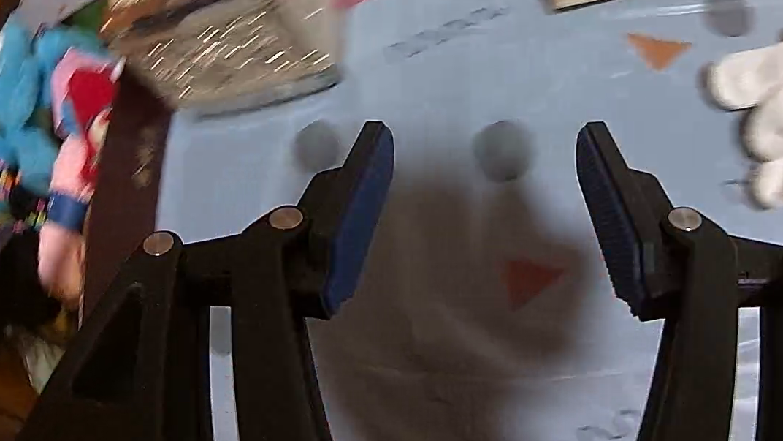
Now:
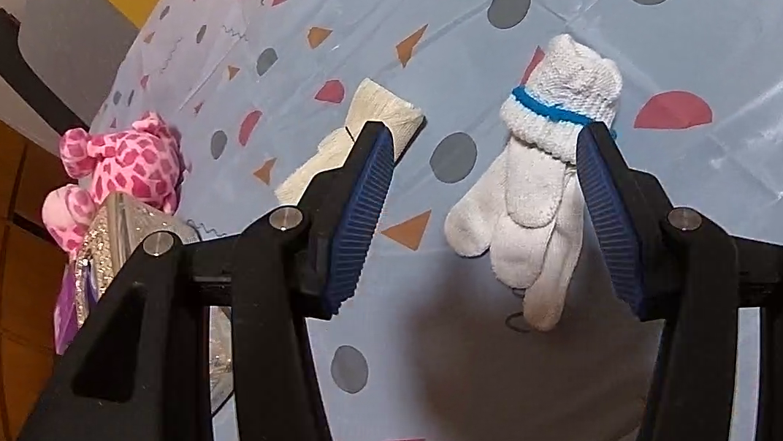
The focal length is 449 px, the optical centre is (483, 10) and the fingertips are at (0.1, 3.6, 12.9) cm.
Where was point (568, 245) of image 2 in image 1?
out of view
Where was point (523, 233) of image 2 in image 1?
out of view
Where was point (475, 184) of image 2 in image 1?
[763, 48]
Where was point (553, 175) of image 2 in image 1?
out of view
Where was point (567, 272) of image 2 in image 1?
out of view
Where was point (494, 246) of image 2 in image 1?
[763, 108]
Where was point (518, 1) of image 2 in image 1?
out of view
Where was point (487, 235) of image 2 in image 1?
[756, 95]
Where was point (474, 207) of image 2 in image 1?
[754, 65]
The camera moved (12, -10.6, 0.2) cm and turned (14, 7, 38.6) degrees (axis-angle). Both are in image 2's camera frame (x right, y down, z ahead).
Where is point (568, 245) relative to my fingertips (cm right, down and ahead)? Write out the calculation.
Same point in image 1: out of view, so can't triangulate
Depth by eye ≈ 16.8 cm
Right of the camera ≈ 3.6 cm
Down from the camera ≈ 9.8 cm
Offset = (right, down, depth) - fingertips = (3.6, 9.8, 16.8) - (0.1, 3.6, 12.9) = (3.5, 6.2, 3.9) cm
Between the fingers? no
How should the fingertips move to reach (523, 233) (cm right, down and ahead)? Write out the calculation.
Same point in image 1: out of view, so can't triangulate
Depth by eye ≈ 17.9 cm
Right of the camera ≈ 1.7 cm
Down from the camera ≈ 9.7 cm
Offset = (right, down, depth) - fingertips = (1.7, 9.7, 17.9) - (0.1, 3.6, 12.9) = (1.6, 6.1, 5.0) cm
Between the fingers? no
